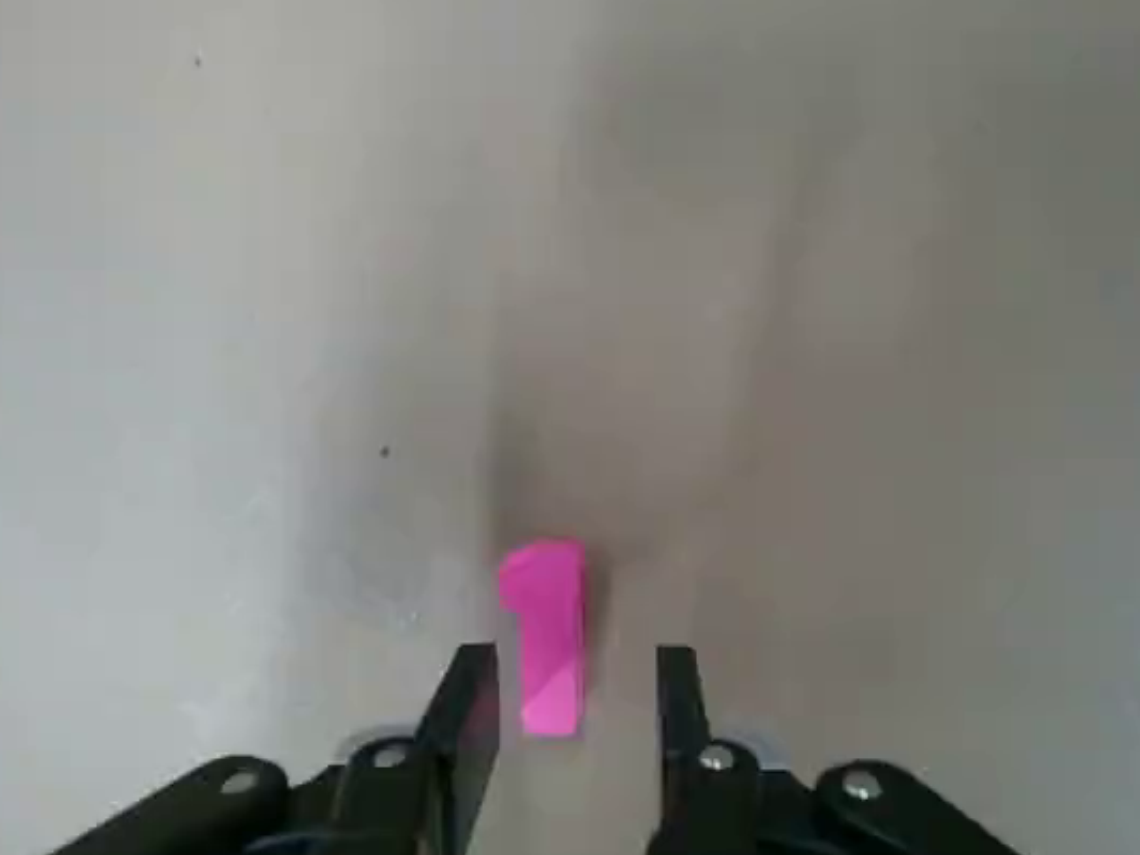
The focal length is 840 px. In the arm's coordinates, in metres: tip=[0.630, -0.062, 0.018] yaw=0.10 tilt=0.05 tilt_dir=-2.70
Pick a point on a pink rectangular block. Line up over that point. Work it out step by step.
Pink rectangular block: pixel (545, 573)
Where the gripper would land: (585, 661)
Gap right in the image ~ -0.008 m
Gap up in the image ~ 0.018 m
Image right, in the arm's axes = (cos(yaw), sin(yaw)) = (cos(0.10), sin(0.10)) = (0.995, 0.100)
Image up, in the arm's axes = (-sin(yaw), cos(yaw)) = (-0.100, 0.995)
Move = gap right * image right + gap up * image up = -0.008 * (0.995, 0.100) + 0.018 * (-0.100, 0.995) = (-0.010, 0.017) m
New position = tip + move = (0.630, -0.062) + (-0.010, 0.017) = (0.620, -0.045) m
Length of the move = sqrt((-0.010)**2 + 0.017**2) = 0.01972 m
Lined up already (within 0.02 m)? 0.01972 < 0.02, so yes
